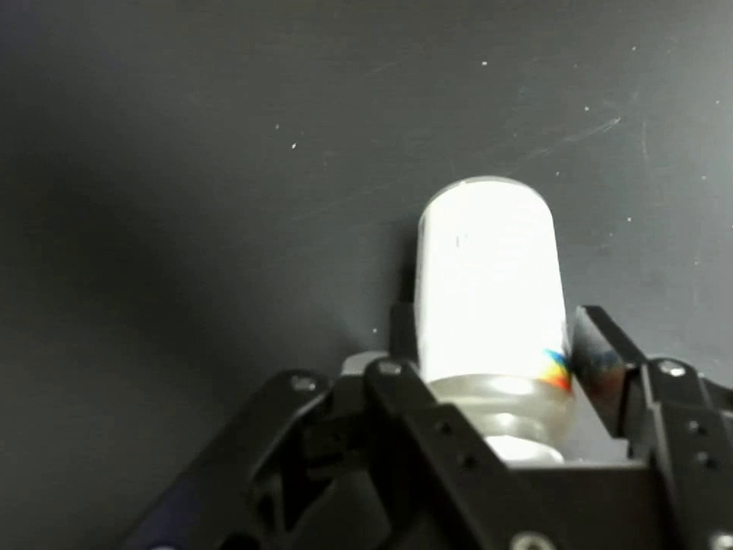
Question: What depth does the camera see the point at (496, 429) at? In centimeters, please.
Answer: Maybe 14.2 centimeters.

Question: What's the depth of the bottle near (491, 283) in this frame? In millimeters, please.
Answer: 161 millimeters or so.

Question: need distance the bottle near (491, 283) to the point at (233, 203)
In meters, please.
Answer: Somewhere around 0.118 meters.

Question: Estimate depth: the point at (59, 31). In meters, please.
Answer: Depth: 0.264 meters.

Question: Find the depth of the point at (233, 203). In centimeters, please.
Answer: That's 23.0 centimeters.

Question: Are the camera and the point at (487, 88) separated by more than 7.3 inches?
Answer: Yes.

